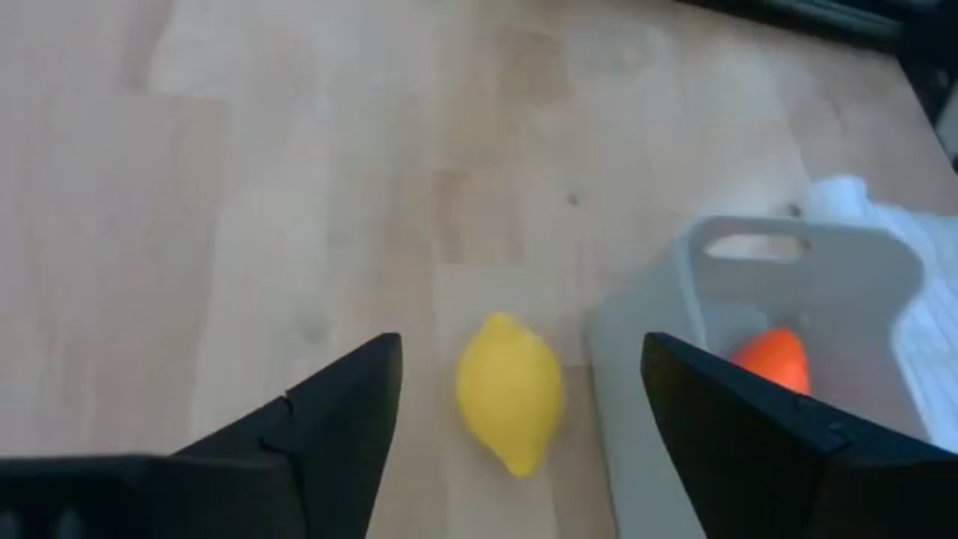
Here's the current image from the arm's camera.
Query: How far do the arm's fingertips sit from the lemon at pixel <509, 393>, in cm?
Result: 7.1cm
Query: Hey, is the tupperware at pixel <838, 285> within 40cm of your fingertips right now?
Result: yes
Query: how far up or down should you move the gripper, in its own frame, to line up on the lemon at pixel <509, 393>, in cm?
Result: down 4.6cm
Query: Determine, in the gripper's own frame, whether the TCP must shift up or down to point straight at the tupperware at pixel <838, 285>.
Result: down
